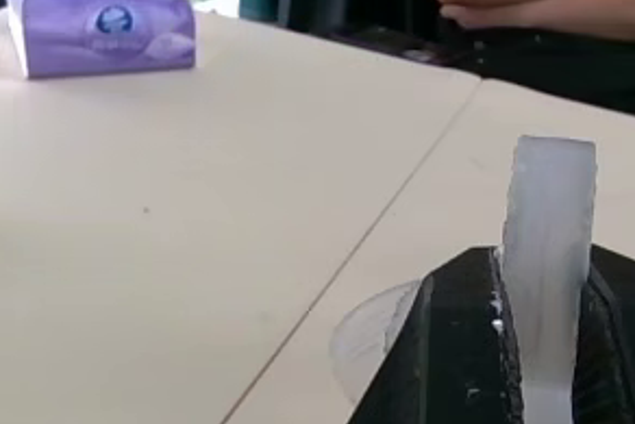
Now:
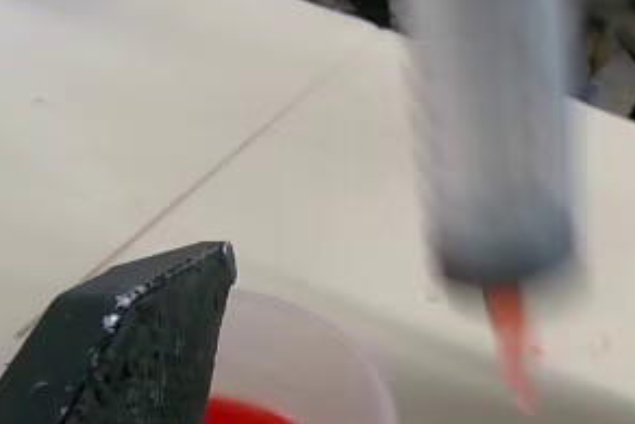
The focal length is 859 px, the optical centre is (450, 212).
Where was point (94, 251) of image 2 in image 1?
[227, 384]
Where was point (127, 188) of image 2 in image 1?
[251, 302]
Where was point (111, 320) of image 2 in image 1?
on the gripper
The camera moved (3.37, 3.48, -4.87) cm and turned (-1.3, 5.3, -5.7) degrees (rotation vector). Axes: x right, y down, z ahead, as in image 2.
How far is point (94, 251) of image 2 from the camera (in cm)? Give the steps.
Match in image 1: (227, 384)
Lens distortion: small
Without the rotation = (227, 384) rotated by (1.3, -5.3, 5.7) degrees = (125, 341)
Disparity in y = 341 - 251 = 90 px
Pixels from centre = 341 - 212 = 129 px
Depth = (focal length × move down - pixels from centre × move ahead) / disparity = (859 × 3.48 - 129 × (-4.87)) / 90 = (2989.32 - (-628.23)) / 90 = 3617.55 / 90 = 40.2 cm
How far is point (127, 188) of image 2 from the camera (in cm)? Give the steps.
Match in image 1: (251, 302)
Lens distortion: small
Without the rotation = (251, 302) rotated by (1.3, -5.3, 5.7) degrees = (159, 260)
Disparity in y = 260 - 188 = 72 px
Pixels from centre = 260 - 212 = 48 px
Depth = (focal length × move down - pixels from centre × move ahead) / disparity = (859 × 3.48 - 48 × (-4.87)) / 72 = (2989.32 - (-233.76)) / 72 = 3223.08 / 72 = 44.8 cm
